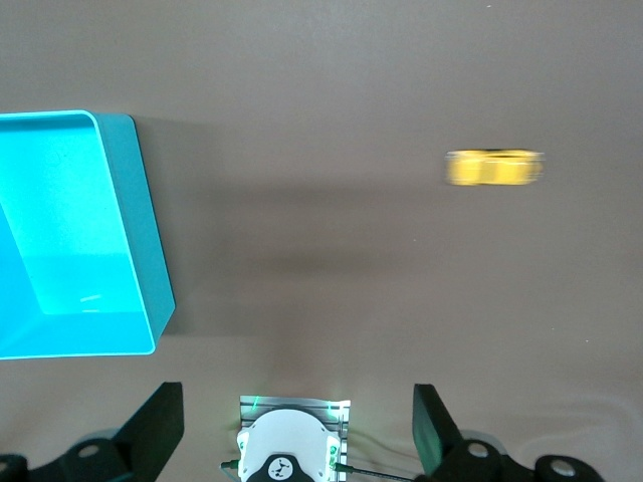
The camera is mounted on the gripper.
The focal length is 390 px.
- less depth (the spot at pixel (158, 401) vs the spot at pixel (519, 35)): the spot at pixel (158, 401)
- the spot at pixel (21, 211) depth estimate: 0.56 m
- the spot at pixel (540, 414) camera depth: 0.69 m
- true distance the spot at pixel (21, 211) to the spot at pixel (294, 443): 0.55 m
- the spot at pixel (436, 373) depth value: 0.66 m
- the spot at pixel (500, 310) depth estimate: 0.61 m
